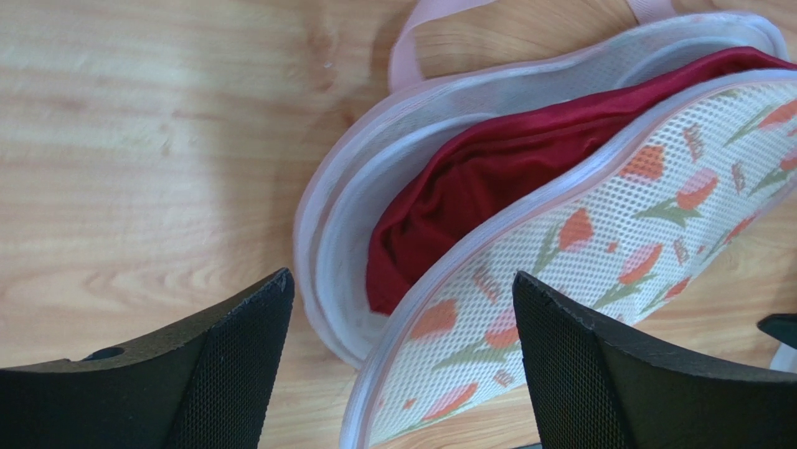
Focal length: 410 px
I need to move sideways to line up with the laundry bag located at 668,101, and the move is 0.119 m to the right.
Along where the gripper points, the separation between its tips and the laundry bag is 0.079 m.
The straight-line distance between the gripper tips and the pink strap located at 402,69 is 0.110 m.
